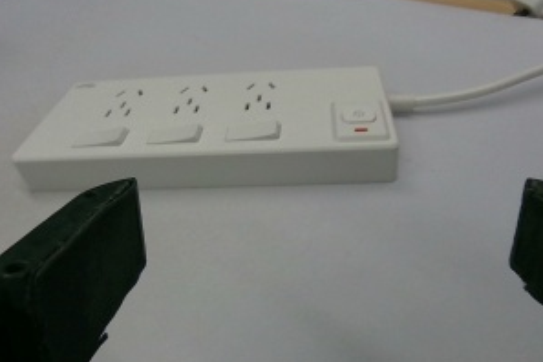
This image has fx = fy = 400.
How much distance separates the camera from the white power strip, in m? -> The scene depth at the white power strip is 0.218 meters.
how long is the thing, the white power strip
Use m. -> The longest side of the white power strip is approximately 0.209 meters.
